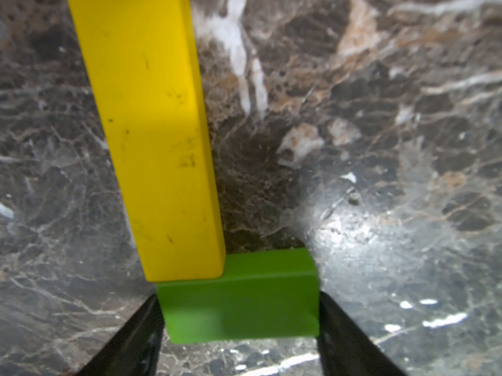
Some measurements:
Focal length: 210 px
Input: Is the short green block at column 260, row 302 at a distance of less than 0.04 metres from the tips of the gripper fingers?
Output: Yes
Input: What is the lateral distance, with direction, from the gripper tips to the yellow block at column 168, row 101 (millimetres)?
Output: 19 millimetres left
